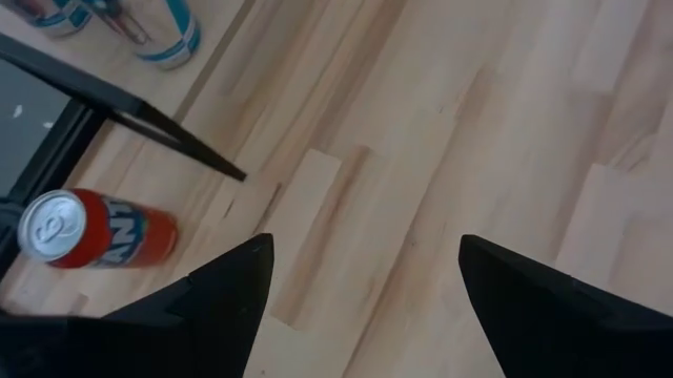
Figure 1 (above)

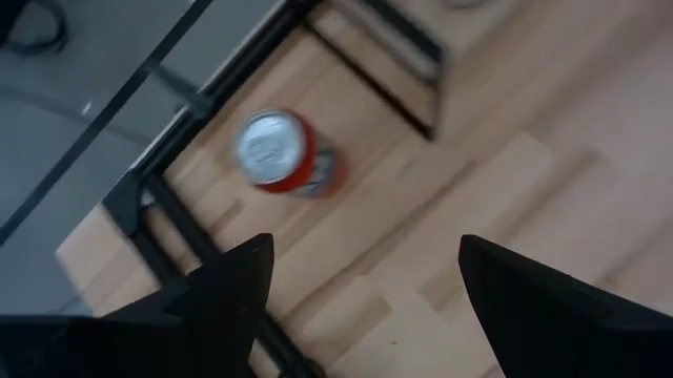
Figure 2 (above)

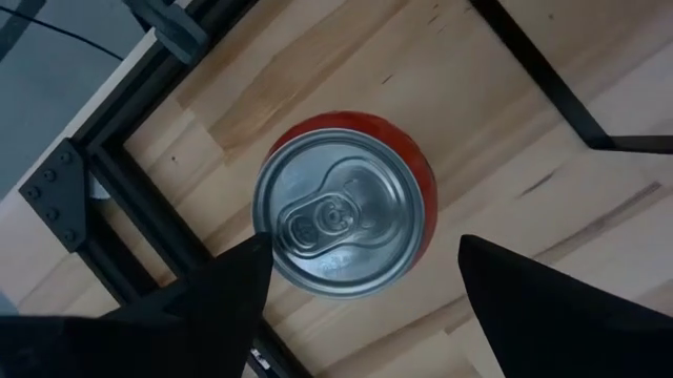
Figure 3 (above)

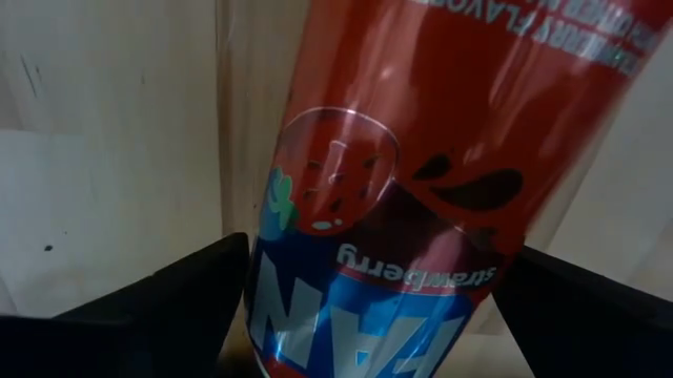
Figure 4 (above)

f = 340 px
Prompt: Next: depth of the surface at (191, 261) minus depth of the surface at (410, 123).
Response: Approx. 2 centimeters

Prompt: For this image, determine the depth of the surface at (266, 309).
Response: Approx. 8 centimeters

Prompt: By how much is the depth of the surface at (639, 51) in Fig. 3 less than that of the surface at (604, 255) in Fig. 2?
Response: 10 centimeters

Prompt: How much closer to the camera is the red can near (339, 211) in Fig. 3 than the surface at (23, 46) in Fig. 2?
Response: 154 centimeters

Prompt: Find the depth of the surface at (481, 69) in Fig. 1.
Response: Approx. 38 centimeters

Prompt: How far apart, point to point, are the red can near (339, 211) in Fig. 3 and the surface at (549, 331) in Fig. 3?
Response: Approx. 6 centimeters

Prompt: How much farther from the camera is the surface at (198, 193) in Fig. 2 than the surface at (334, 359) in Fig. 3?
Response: 14 centimeters

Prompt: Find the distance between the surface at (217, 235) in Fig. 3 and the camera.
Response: Approx. 25 centimeters

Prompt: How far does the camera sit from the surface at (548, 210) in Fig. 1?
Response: Approx. 34 centimeters

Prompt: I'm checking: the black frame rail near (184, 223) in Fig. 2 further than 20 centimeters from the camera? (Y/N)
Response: Y

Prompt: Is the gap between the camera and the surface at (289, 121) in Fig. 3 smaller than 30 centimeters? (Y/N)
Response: Y

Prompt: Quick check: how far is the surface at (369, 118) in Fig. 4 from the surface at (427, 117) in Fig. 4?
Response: Approx. 1 centimeter

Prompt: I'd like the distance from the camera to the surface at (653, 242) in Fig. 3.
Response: Approx. 20 centimeters

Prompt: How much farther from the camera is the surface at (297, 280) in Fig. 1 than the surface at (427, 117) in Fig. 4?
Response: 29 centimeters

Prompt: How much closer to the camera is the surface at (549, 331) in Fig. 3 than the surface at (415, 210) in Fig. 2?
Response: 26 centimeters

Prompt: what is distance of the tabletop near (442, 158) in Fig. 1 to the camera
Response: Approx. 36 centimeters

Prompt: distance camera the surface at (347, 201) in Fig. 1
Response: Approx. 36 centimeters

